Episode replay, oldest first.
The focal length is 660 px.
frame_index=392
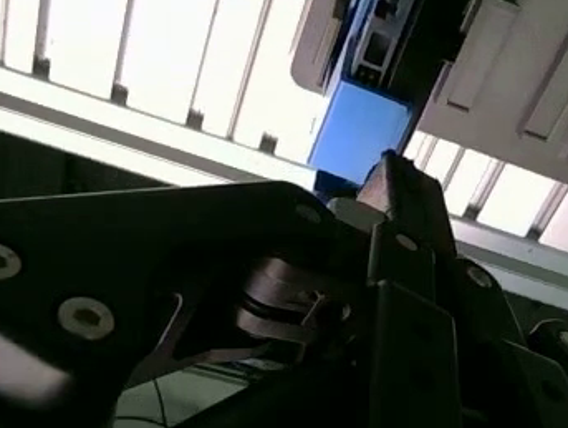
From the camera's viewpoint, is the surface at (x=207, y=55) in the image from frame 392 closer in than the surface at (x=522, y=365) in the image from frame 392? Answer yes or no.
No
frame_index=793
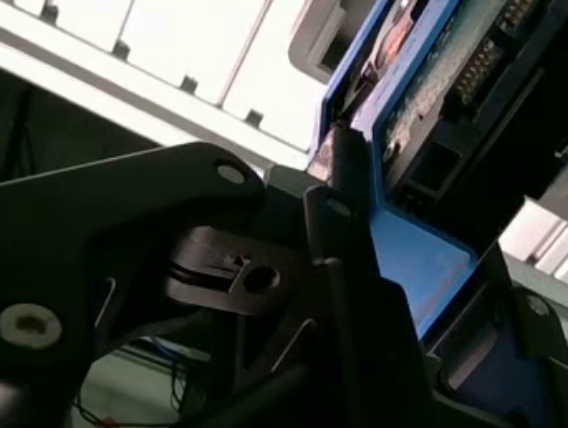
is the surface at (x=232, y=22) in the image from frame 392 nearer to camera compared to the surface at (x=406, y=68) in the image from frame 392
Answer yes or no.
No
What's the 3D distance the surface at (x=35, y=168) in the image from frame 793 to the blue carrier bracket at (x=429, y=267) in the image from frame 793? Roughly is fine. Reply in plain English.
Somewhere around 1290 mm.
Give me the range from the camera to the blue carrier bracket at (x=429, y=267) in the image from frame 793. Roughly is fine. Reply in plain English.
Somewhere near 131 mm.
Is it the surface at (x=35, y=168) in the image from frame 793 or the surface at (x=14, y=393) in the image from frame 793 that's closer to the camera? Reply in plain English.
The surface at (x=14, y=393) in the image from frame 793, I think.
